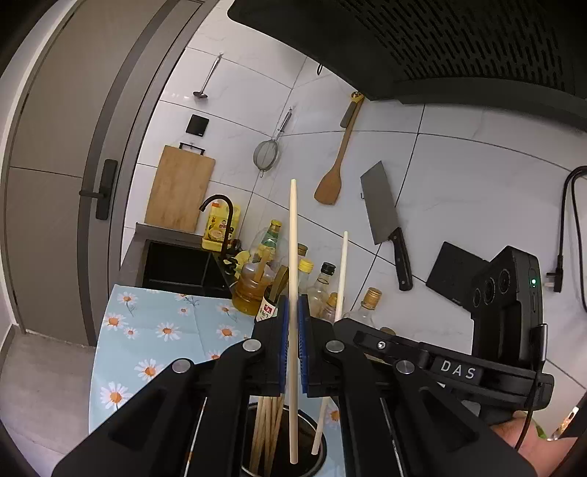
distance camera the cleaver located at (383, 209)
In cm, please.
46.2 cm.

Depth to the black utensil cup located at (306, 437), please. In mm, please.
187 mm.

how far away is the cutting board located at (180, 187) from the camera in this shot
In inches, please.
35.5 in.

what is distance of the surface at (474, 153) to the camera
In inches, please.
12.0 in.

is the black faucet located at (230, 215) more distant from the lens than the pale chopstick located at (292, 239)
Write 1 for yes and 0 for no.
1

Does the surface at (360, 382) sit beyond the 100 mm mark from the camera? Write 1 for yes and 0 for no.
0

